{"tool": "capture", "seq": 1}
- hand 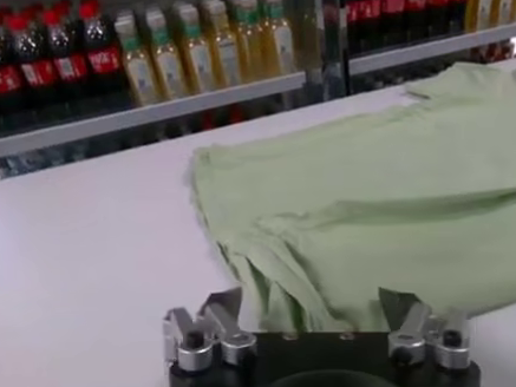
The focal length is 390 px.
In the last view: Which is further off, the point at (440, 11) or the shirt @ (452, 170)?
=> The point at (440, 11)
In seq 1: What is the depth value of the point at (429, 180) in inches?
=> 14.4 inches
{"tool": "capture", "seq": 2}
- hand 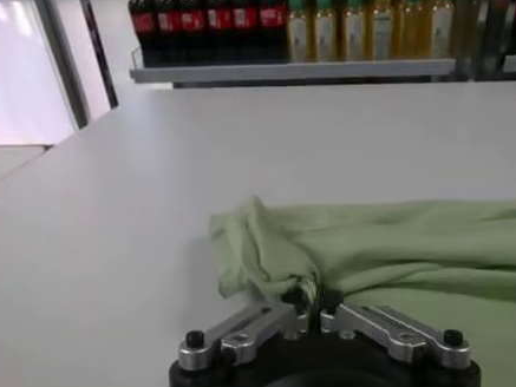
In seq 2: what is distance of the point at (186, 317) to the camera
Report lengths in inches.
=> 9.4 inches
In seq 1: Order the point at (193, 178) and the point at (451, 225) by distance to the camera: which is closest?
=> The point at (451, 225)
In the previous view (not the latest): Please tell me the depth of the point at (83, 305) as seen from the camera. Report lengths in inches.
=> 11.7 inches
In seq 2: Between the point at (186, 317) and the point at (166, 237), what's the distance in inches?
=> 3.5 inches
